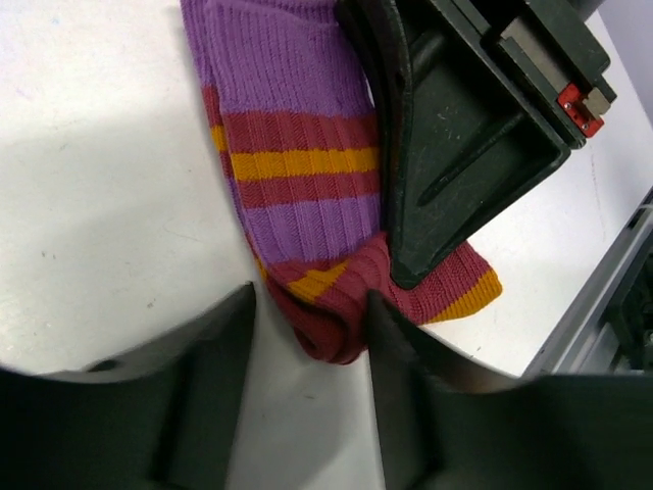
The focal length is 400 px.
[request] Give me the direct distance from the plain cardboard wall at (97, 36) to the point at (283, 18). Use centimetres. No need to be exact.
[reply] This image doesn't seem to have a plain cardboard wall in it.
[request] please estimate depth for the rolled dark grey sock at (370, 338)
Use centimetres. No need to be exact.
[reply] I can't tell, because I don't see any rolled dark grey sock.
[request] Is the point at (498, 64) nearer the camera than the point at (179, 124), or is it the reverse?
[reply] The point at (498, 64)
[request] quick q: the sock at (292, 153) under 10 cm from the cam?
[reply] Nope
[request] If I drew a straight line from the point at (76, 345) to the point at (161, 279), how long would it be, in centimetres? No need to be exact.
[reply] Around 3 cm
